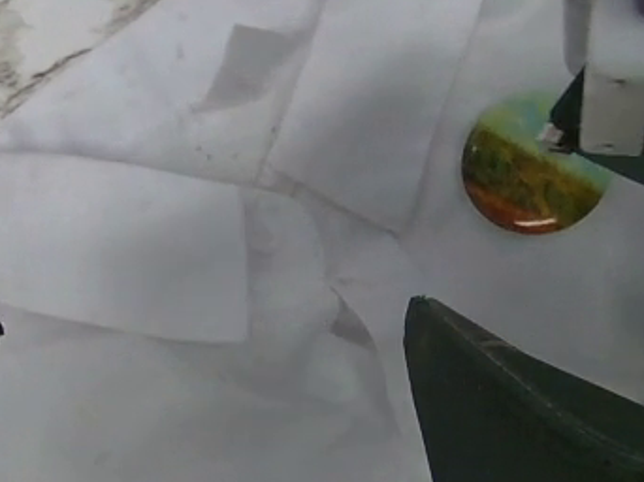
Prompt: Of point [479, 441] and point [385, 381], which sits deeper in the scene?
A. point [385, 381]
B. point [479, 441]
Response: A. point [385, 381]

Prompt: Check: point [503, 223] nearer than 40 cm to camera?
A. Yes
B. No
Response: A. Yes

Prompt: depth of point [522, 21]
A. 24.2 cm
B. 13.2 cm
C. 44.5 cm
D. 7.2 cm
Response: A. 24.2 cm

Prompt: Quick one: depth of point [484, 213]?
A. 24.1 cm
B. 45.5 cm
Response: A. 24.1 cm

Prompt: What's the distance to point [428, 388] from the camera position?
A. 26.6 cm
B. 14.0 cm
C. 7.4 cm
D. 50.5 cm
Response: B. 14.0 cm

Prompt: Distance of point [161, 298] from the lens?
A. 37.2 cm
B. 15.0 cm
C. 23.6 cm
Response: C. 23.6 cm

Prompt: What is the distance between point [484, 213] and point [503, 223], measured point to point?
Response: 0.6 cm

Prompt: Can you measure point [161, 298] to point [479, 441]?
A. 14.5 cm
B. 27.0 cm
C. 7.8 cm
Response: A. 14.5 cm

